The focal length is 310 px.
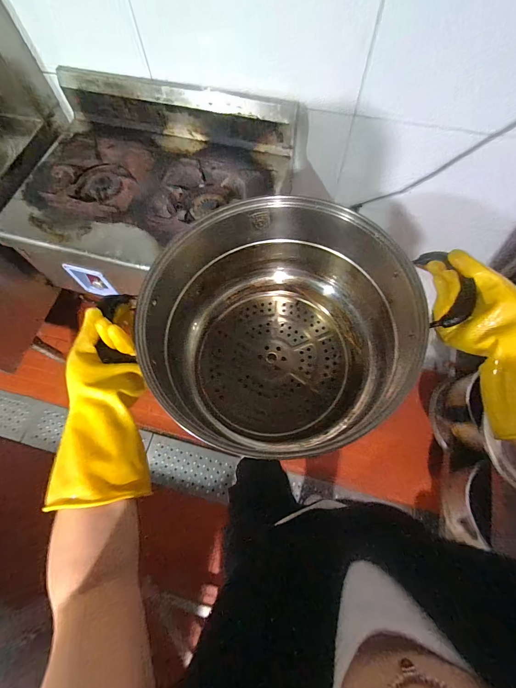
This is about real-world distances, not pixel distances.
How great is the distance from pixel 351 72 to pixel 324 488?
1.433 meters

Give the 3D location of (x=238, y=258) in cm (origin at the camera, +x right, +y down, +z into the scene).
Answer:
(-4.1, -18.2, 66.7)

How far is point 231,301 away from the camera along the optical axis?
69.2 cm

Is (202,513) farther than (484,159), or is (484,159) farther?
(202,513)

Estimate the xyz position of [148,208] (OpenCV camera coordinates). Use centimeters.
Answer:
(-31.5, -39.0, 90.2)

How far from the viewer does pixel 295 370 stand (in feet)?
2.013

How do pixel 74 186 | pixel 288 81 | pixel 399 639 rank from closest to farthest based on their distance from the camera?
pixel 399 639, pixel 288 81, pixel 74 186

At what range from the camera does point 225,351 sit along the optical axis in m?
0.633

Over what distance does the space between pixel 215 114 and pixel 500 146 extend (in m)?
0.957

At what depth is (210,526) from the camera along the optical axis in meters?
1.394

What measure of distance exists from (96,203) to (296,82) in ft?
2.192

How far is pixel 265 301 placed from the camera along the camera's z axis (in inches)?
27.03

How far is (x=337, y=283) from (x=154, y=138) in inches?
32.99

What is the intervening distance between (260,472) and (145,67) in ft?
3.924

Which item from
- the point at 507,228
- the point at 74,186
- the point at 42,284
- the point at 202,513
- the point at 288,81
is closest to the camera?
the point at 288,81

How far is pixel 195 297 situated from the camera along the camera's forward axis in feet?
2.050

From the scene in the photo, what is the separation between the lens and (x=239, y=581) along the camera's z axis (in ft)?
2.249

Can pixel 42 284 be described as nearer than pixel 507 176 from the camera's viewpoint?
No

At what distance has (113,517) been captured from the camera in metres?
0.345

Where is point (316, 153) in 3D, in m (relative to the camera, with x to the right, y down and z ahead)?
(0.189, -0.621, 1.017)

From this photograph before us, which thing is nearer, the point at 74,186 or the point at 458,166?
the point at 74,186

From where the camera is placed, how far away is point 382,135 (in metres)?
0.930

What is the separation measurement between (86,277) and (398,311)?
38.84 inches
